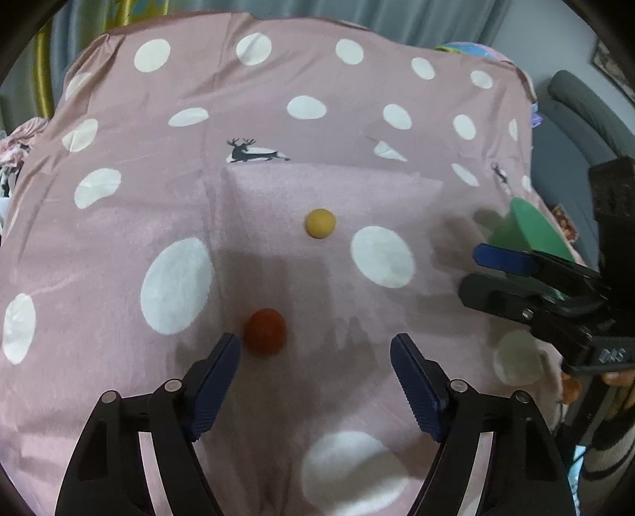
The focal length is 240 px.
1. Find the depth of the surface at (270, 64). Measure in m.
0.326
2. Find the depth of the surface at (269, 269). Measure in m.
0.192
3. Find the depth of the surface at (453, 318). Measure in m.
0.206
